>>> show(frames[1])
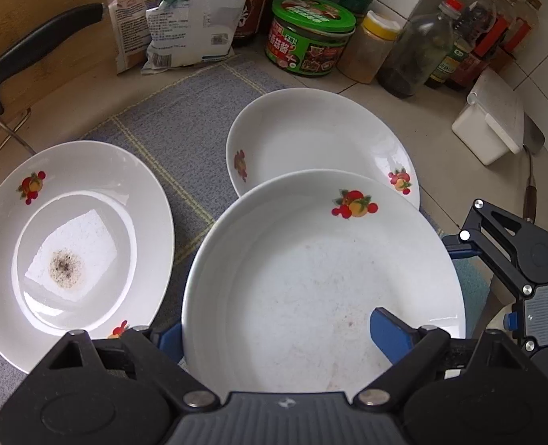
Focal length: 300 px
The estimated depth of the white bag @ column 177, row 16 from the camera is 240 millimeters.
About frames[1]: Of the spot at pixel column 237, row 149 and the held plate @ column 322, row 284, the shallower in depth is the held plate @ column 322, row 284.
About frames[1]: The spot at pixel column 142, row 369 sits 69 millimeters from the camera.
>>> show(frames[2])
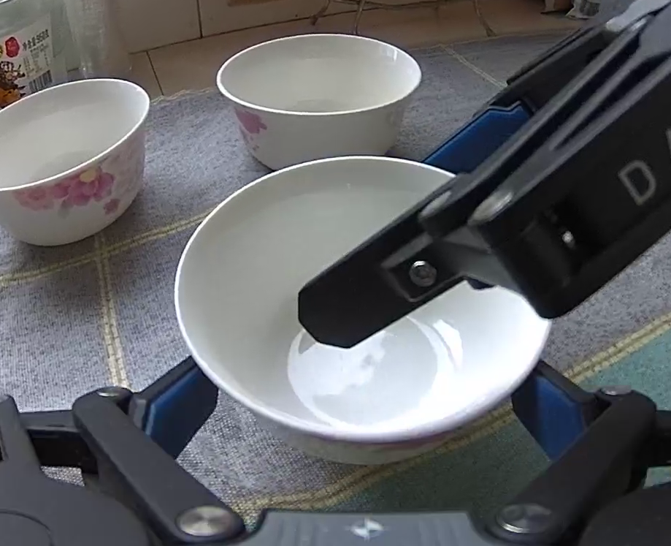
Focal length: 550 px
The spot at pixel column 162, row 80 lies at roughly 404 millimeters from the camera.
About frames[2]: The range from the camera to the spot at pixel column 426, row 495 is 167 millimeters.
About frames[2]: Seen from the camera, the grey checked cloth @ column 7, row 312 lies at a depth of 226 millimeters.
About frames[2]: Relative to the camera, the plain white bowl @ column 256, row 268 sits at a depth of 175 millimeters.
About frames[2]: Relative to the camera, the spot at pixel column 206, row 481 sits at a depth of 171 millimeters.
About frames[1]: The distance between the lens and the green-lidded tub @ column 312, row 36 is 282 millimeters.
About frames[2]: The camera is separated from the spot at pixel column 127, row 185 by 252 millimeters.
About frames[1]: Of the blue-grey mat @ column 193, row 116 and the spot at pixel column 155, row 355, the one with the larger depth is the blue-grey mat @ column 193, row 116.
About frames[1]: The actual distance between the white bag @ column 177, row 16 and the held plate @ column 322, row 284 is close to 288 millimeters.
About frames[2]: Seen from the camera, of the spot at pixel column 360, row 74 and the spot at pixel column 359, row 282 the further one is the spot at pixel column 360, row 74.
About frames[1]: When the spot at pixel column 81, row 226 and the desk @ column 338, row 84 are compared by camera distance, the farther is the desk @ column 338, row 84.
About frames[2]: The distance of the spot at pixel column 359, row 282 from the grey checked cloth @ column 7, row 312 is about 204 millimeters.
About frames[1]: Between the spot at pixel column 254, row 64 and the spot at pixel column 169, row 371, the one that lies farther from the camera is the spot at pixel column 254, row 64.
